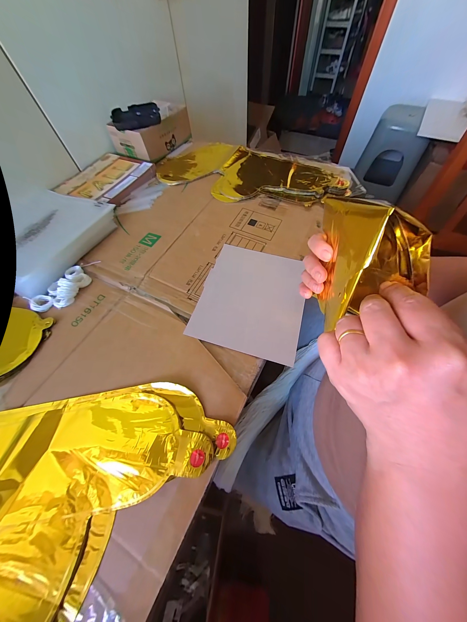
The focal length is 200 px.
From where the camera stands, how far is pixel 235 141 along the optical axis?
1.733 metres

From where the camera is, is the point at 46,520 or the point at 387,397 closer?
the point at 387,397

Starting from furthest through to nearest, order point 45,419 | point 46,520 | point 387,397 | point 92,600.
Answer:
point 45,419 > point 46,520 > point 92,600 > point 387,397

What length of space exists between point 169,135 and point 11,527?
2.538 feet

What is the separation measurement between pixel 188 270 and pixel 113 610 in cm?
38.7

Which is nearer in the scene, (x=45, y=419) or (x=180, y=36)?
(x=45, y=419)

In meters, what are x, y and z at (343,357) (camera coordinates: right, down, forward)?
(0.076, 0.032, 0.141)

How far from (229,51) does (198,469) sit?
5.987 ft

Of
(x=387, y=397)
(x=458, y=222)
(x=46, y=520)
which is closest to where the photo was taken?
(x=387, y=397)

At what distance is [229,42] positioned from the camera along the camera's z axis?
3.503 ft

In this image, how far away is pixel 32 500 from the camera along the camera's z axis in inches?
8.64

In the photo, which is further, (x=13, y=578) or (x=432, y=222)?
(x=432, y=222)

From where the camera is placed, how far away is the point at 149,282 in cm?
35.4

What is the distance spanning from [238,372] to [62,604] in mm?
265

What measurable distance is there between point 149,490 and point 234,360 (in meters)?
0.166

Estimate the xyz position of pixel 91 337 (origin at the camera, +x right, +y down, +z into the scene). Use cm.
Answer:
(-21.5, 4.0, 31.0)

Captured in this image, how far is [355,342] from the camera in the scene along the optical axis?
0.139m

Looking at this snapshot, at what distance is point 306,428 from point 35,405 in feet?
1.279

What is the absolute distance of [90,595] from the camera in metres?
0.190

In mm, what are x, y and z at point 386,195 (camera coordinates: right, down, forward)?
(1126, -848, 1508)

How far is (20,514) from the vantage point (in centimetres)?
21.4

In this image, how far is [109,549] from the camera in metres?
0.203

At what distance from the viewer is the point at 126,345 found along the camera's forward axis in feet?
0.989
